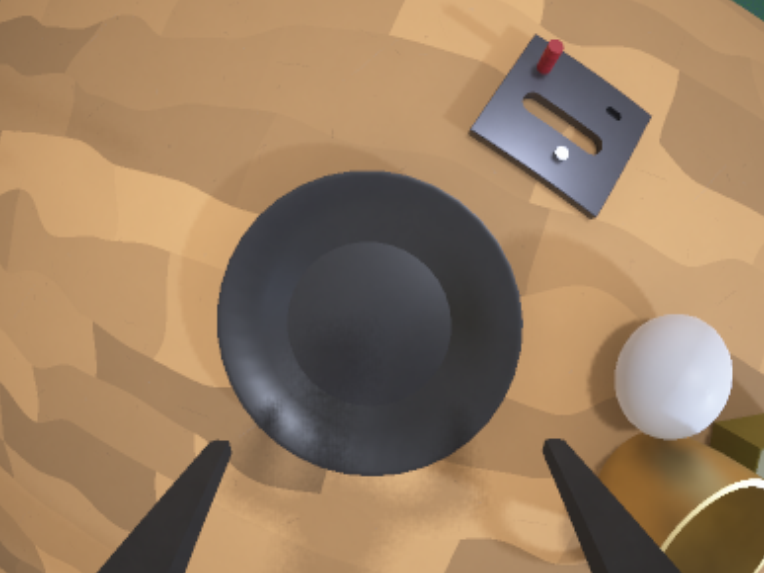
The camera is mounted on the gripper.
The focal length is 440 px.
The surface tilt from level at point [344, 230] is 27 degrees.
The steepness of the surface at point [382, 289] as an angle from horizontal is 0 degrees.
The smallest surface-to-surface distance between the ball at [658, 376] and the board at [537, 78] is 63 millimetres.
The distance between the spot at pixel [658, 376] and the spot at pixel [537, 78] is 169 millimetres.
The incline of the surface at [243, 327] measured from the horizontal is 31 degrees.
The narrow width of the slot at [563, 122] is 13 millimetres.
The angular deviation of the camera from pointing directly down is 6 degrees.
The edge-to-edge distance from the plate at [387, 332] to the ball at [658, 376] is 54 millimetres.
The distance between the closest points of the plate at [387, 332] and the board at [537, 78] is 40 millimetres.
